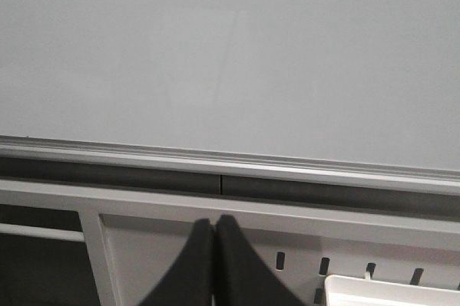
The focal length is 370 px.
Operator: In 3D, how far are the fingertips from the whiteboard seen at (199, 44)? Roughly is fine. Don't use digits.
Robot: seven inches
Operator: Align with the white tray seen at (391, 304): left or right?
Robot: right
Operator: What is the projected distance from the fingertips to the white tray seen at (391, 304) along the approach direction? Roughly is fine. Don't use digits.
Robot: seven inches
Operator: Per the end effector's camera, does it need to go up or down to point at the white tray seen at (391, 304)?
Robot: down
